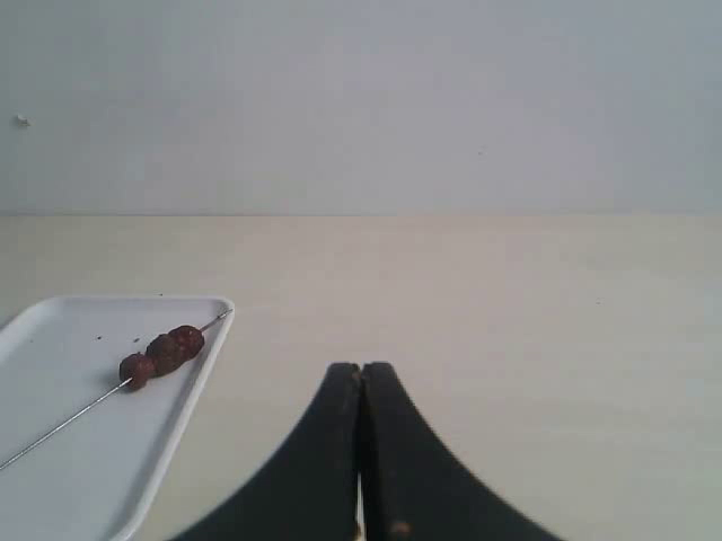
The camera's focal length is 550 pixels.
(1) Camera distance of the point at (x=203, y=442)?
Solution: about 375 mm
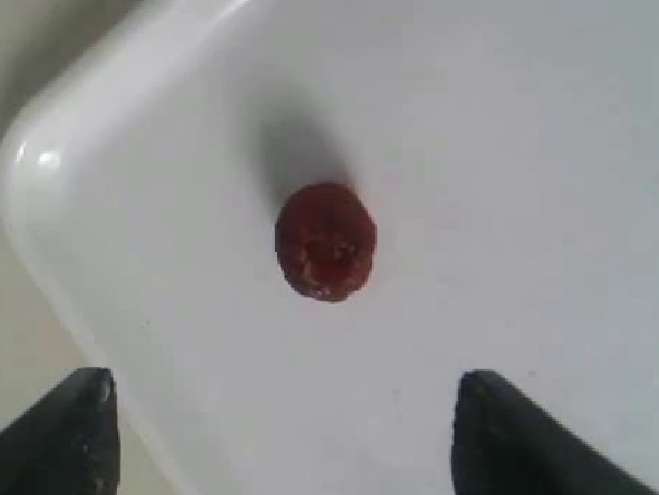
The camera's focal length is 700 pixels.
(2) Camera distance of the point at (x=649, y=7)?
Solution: about 153 mm
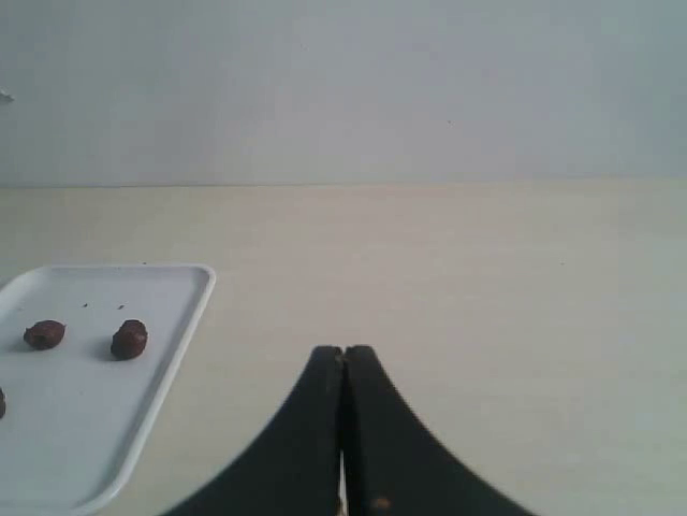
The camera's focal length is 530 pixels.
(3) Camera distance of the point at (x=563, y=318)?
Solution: about 445 mm
